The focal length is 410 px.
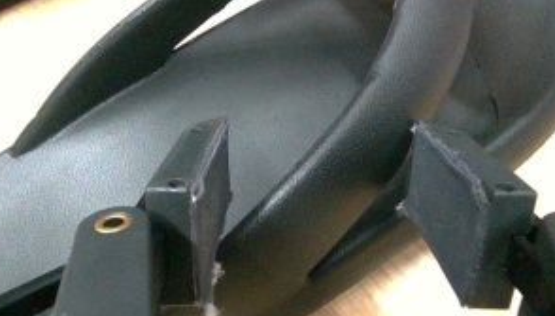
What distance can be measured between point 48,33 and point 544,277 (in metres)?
0.228

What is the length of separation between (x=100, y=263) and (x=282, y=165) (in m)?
0.094

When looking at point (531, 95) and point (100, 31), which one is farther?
point (100, 31)

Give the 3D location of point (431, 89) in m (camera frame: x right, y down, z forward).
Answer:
(0.037, -0.016, 0.098)

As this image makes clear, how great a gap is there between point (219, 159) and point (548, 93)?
5.17 inches

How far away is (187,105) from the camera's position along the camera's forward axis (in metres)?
0.175

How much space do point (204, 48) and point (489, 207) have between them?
152mm

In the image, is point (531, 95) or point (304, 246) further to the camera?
point (531, 95)

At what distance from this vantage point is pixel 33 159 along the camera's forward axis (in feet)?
0.541

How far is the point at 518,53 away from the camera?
0.169m

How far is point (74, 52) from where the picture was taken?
19.8 centimetres

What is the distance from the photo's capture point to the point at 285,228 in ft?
0.298

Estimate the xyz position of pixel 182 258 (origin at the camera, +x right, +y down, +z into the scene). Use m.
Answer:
(-0.017, 0.018, 0.075)

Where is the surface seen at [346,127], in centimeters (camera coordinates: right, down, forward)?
(1.6, -0.7, 9.3)

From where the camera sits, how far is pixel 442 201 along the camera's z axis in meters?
0.084

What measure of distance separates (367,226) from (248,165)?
59 mm

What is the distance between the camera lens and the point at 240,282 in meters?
0.091

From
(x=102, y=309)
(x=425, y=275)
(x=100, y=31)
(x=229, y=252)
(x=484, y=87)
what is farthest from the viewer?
(x=100, y=31)

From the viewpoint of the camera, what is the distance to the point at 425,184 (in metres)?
0.090

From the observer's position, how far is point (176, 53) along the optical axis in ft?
0.620

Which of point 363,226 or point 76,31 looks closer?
point 363,226

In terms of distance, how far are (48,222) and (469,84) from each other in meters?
0.166

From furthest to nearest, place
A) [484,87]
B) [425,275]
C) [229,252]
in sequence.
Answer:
[484,87]
[425,275]
[229,252]
